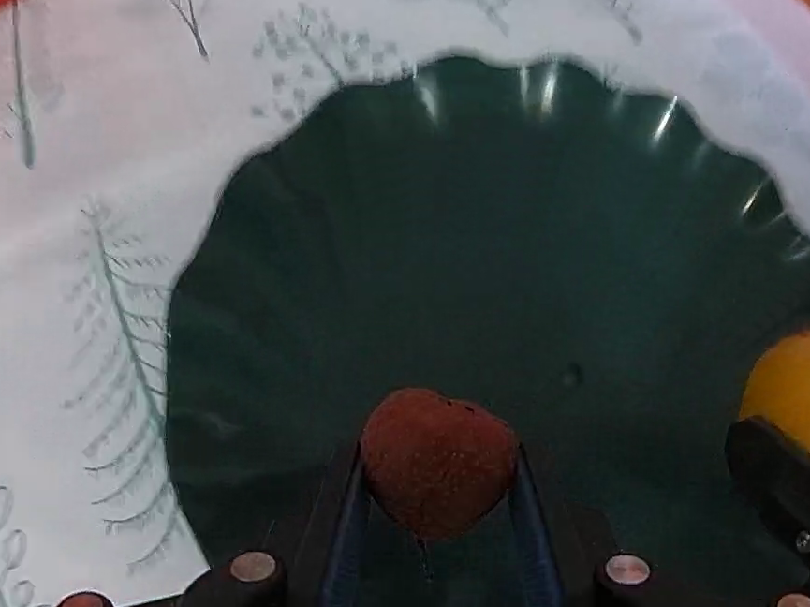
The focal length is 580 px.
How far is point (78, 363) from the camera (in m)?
0.165
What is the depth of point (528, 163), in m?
0.204
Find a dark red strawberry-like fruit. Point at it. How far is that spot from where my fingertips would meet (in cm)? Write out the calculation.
Where the fingertips would meet: at (429, 465), depth ≈ 13.1 cm
Dark red strawberry-like fruit: at (440, 464), depth ≈ 10.5 cm
Ahead = object depth - fingertip depth = 10.5 - 13.1 = -2.6 cm
Right of the fingertips ≈ 0.2 cm
Down from the fingertips ≈ -0.7 cm
Distance = sqrt(ahead^2 + right^2 + down^2) = sqrt((-2.6)^2 + 0.2^2 + (-0.7)^2) = 2.7 cm
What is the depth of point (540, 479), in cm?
10.1
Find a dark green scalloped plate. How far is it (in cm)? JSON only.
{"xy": [526, 204], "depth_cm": 19.9}
